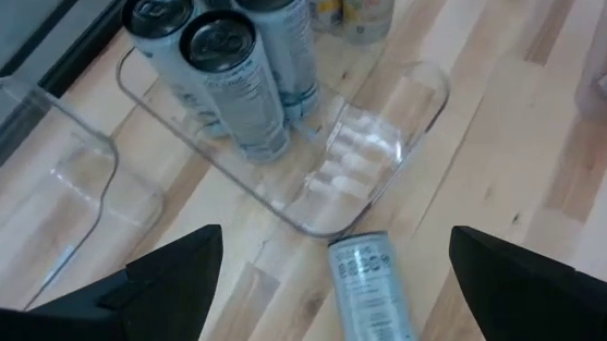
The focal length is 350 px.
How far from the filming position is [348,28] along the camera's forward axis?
41.8 centimetres

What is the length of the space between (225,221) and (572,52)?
425 millimetres

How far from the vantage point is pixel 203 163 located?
15.43 inches

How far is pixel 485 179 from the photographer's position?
1.160ft

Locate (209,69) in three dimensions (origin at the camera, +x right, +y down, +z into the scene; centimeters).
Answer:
(-6.3, -6.8, 23.9)

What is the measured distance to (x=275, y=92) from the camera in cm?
30.1

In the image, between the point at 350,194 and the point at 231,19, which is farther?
the point at 350,194

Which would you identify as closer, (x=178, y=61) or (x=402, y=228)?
(x=178, y=61)

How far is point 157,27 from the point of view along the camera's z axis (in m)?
0.26

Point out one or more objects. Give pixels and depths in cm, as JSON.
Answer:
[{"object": "fallen can", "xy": [372, 297], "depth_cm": 27.9}]

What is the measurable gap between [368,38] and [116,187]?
1.106ft

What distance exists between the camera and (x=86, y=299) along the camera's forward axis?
0.06 m

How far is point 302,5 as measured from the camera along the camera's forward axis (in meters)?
0.26

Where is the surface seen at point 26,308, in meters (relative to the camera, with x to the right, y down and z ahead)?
(-0.283, 0.142, 0.353)

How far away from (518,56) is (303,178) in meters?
0.28

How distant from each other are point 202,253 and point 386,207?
0.942 ft

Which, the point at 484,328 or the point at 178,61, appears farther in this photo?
the point at 178,61

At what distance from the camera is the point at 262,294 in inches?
13.23
